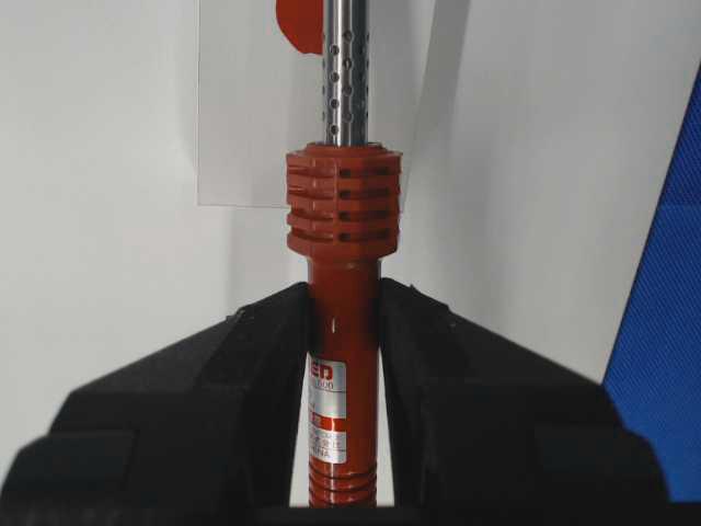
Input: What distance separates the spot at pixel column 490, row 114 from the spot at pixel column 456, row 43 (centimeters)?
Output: 2.3
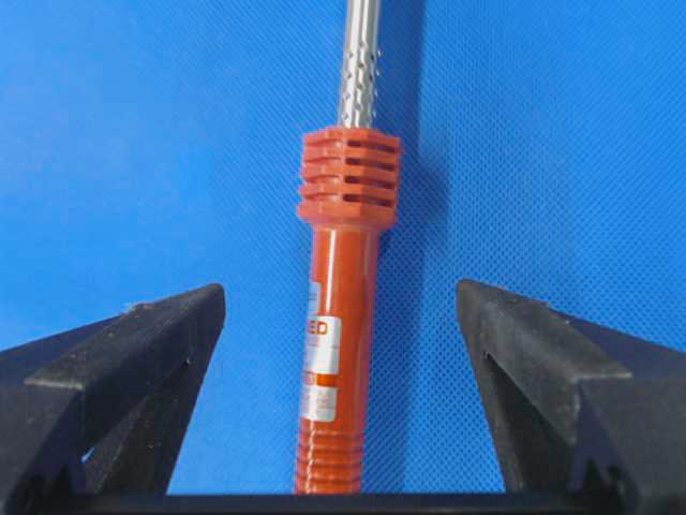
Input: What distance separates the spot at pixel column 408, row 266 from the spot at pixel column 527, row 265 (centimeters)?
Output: 3.0
